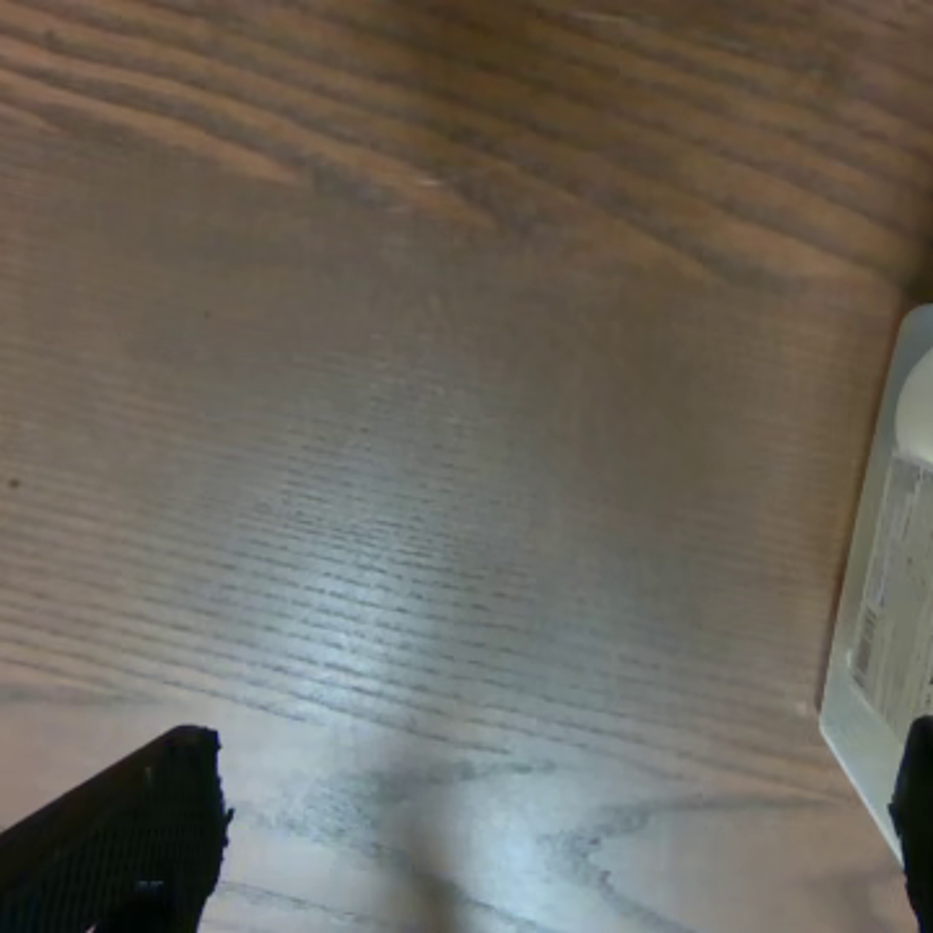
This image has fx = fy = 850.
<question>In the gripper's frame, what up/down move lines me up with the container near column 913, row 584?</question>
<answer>down by 2.7 inches</answer>
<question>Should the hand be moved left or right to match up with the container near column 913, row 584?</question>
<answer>right</answer>
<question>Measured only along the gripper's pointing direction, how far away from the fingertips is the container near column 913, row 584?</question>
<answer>5.4 inches</answer>
